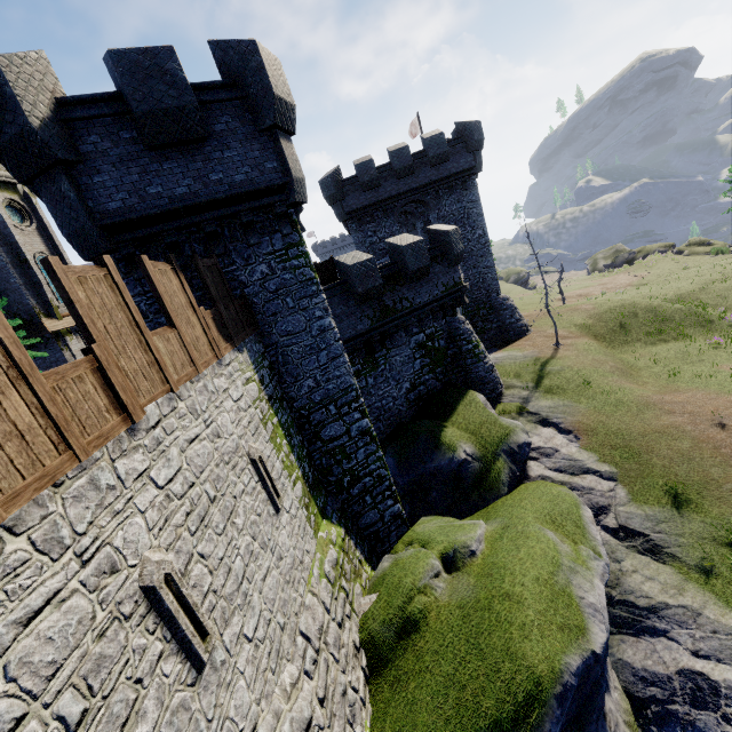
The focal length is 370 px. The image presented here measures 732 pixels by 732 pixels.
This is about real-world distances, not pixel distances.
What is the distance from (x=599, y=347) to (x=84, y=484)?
2685 centimetres

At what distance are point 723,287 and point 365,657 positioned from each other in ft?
124

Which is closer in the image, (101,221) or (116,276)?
(116,276)

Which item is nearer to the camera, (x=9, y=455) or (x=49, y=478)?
(x=9, y=455)

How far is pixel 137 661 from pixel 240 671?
210cm

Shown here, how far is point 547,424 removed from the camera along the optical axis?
58.3 feet

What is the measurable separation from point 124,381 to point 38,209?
34.2 metres

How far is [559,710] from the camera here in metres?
6.88

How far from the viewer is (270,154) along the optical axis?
32.2 ft

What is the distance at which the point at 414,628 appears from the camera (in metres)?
9.21

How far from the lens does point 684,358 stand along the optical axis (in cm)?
2100

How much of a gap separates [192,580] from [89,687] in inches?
65.7

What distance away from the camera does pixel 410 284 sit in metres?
18.6

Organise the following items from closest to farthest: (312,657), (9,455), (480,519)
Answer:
1. (9,455)
2. (312,657)
3. (480,519)

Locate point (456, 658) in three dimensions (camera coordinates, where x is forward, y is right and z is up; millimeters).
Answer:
(8172, 2030, -6525)

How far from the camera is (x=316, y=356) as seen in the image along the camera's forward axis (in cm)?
1155

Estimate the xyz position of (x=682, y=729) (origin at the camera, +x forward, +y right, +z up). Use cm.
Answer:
(826, 714, -819)

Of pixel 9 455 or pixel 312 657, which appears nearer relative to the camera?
pixel 9 455

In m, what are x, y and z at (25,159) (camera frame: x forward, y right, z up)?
(7.57, -7.03, 4.27)

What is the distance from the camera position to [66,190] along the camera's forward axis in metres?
7.85

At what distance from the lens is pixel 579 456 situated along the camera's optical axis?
1562 cm

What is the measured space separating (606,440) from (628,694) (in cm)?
890

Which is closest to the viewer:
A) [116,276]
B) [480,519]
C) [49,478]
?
[49,478]
